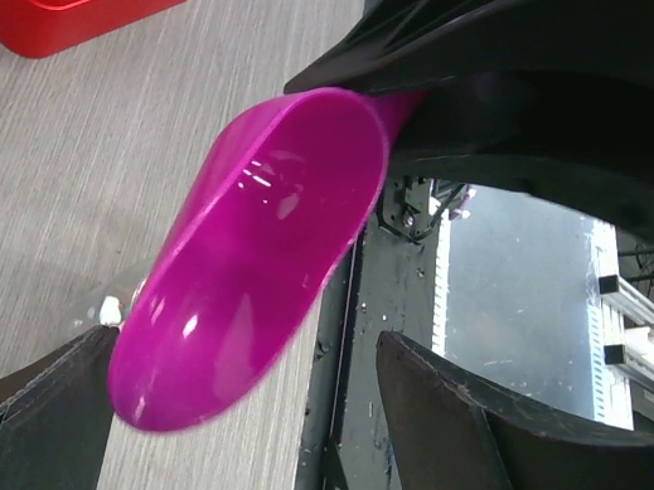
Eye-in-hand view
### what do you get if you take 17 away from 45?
45 minus 17 is 28.

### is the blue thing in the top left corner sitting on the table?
the thing in the top left corner is actually red, not blue, and it does look like it's resting on the surface.

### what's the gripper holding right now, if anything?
it looks to be holding a shiny magenta scoop.

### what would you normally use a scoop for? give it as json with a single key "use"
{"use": "scooping up and moving loose stuff like grains, powder or candy"}

